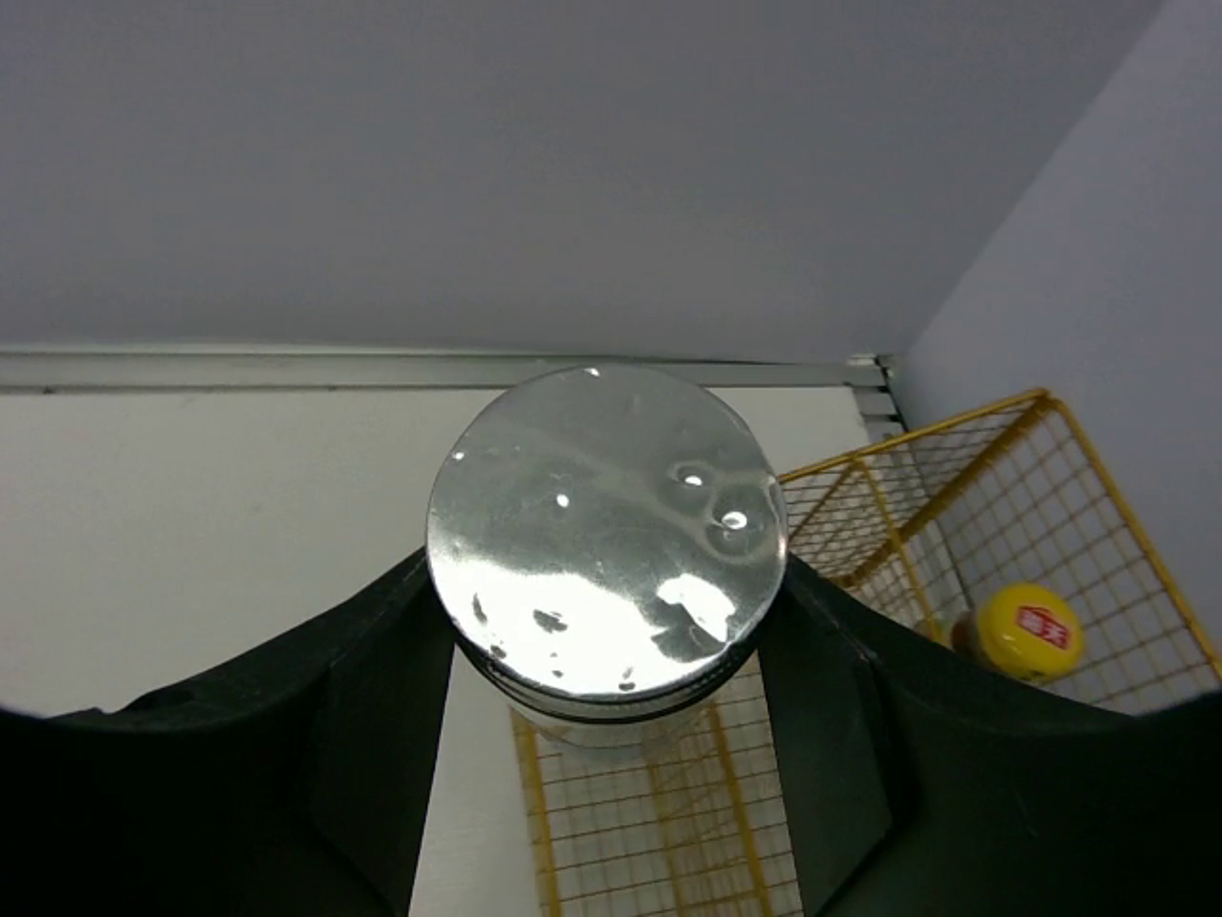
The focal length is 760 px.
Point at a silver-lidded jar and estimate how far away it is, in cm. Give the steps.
Position in the image: (608, 505)
Endpoints: (480, 670), (735, 414)
Apparent size = √((735 − 480)² + (670 − 414)²) = 361 px
True size ≈ 5.5 cm
Distance from the camera = focal length × true size ÷ apparent size = 760 × 5.5 ÷ 361 = 11.6 cm
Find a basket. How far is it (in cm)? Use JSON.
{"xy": [982, 501], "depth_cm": 54.6}
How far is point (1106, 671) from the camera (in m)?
0.453
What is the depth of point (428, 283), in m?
0.516
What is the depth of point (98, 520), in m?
0.452
